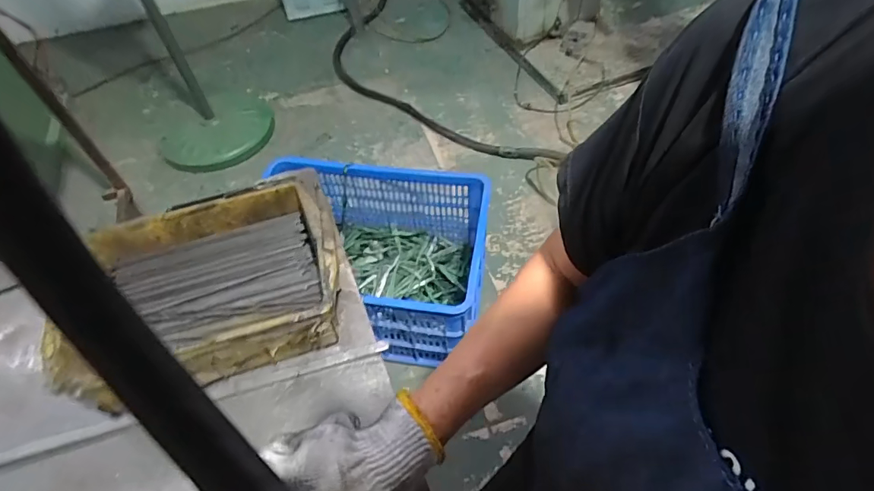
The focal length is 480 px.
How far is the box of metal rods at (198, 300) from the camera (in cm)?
48.5
